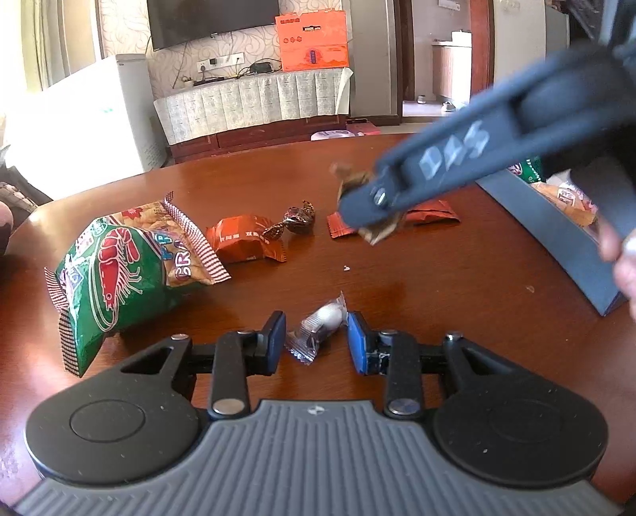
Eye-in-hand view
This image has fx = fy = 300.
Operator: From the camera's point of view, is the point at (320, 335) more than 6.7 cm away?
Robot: yes
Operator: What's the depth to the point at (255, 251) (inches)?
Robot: 8.8 in
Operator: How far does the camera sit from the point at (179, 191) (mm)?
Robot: 355 mm
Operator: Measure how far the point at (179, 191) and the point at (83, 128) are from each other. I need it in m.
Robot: 1.638 m
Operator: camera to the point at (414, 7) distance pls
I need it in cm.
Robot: 242.2 cm
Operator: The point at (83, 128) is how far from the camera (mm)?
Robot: 1236 mm
